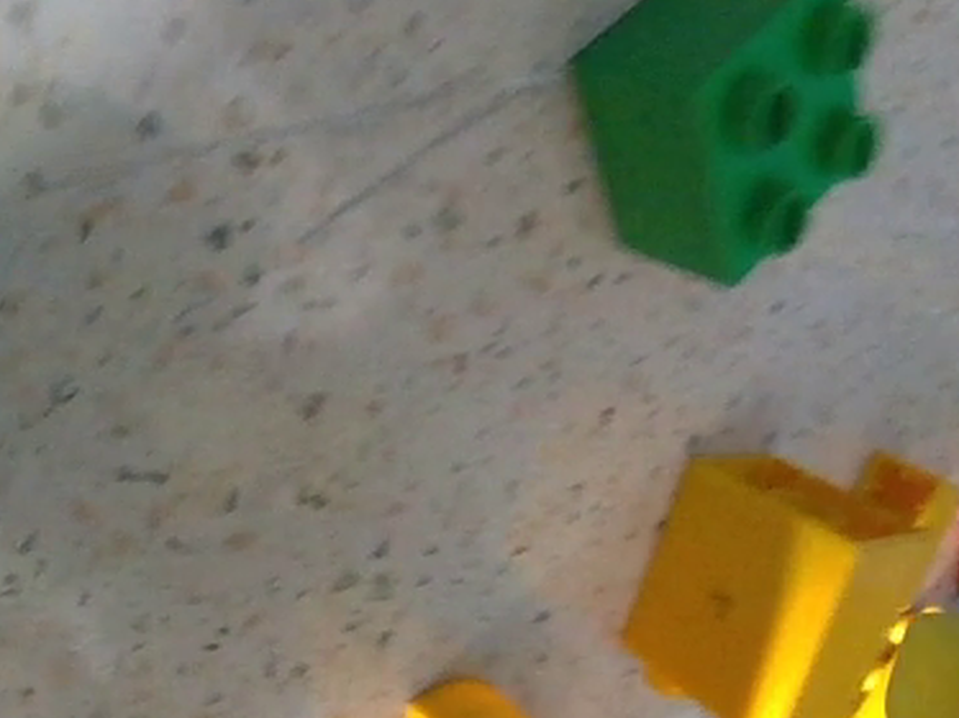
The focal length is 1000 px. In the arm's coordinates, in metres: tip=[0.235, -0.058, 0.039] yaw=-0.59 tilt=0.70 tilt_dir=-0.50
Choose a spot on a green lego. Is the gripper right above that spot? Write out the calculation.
Green lego: pixel (729, 103)
Going straight down, the gripper lands at: (231, 512)
Gap right in the picture ≈ 0.057 m
Gap up in the picture ≈ 0.043 m
Picture right, in the arm's axes = (cos(yaw), sin(yaw)) = (cos(-0.59), sin(-0.59)) = (0.831, -0.556)
Picture up, in the arm's axes = (-sin(yaw), cos(yaw)) = (0.556, 0.831)
Move = gap right × picture right + gap up × picture up = 0.057 × (0.831, -0.556) + 0.043 × (0.556, 0.831) = (0.071, 0.004) m
Goal = tip + move = (0.235, -0.058) + (0.071, 0.004) = (0.306, -0.054) m
Distance to move = √(0.071² + 0.004²) = 0.071 m
Lined up (within 0.02 m)? 0.071 ≥ 0.02, so no
